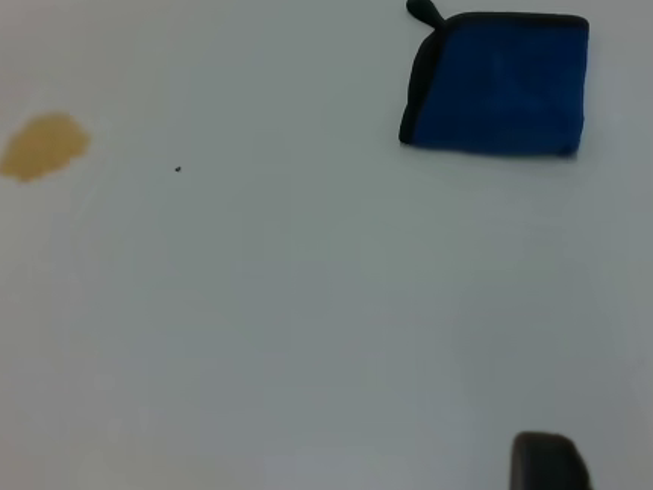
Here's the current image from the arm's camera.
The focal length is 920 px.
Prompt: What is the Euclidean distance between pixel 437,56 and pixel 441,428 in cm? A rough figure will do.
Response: 26 cm

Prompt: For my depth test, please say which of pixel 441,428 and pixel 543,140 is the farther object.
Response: pixel 543,140

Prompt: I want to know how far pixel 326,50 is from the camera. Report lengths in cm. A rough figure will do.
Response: 65 cm

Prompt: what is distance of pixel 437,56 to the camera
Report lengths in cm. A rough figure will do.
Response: 62 cm

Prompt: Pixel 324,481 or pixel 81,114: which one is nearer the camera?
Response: pixel 324,481

